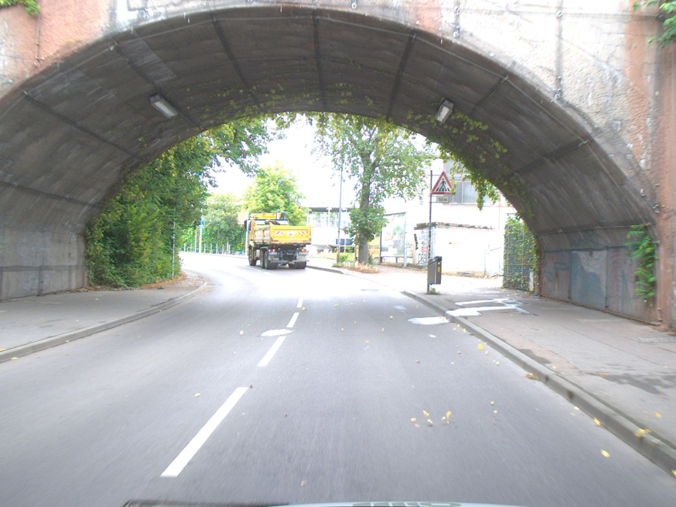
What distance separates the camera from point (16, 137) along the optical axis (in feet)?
46.1

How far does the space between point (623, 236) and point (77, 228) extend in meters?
14.8

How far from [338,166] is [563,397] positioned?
31.6m

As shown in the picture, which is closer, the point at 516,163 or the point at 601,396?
the point at 601,396

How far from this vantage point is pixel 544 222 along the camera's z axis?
62.7 ft

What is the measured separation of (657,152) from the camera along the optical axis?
12301 mm

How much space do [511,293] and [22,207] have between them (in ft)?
46.9

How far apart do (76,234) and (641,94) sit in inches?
612

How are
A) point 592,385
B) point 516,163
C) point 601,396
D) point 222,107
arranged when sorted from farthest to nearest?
point 222,107
point 516,163
point 592,385
point 601,396

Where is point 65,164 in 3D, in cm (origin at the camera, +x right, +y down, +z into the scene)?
(-655, -205, 1677)

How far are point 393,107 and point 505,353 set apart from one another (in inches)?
393

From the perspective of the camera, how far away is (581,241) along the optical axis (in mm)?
17046

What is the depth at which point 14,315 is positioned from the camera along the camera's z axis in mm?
14365

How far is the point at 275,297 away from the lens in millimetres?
22329

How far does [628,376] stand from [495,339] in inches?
135

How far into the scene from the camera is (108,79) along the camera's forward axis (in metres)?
14.3

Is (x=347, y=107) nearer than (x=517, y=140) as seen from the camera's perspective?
No

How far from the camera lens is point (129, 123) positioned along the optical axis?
56.6 ft

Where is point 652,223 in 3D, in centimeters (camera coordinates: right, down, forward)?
(583, -53, 1237)

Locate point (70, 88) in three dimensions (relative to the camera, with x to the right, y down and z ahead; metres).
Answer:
(-5.31, -3.12, 13.82)

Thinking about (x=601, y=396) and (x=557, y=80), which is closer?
(x=601, y=396)

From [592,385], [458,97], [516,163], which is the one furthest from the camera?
[516,163]

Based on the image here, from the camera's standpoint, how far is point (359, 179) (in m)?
39.2
